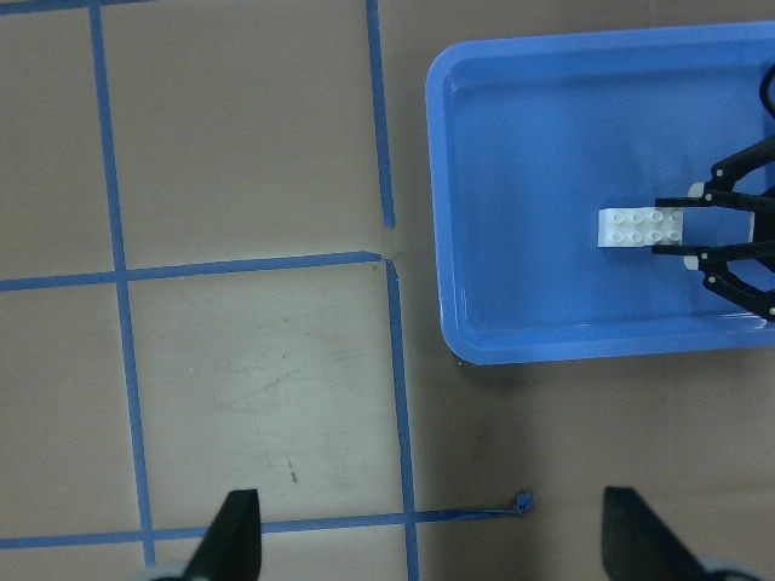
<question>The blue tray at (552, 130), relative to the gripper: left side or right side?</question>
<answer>right</answer>
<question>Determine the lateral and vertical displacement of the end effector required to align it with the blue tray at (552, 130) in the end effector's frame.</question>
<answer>right: 12.9 cm; up: 16.4 cm</answer>
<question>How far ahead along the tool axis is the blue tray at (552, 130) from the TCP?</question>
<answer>around 34.7 cm</answer>
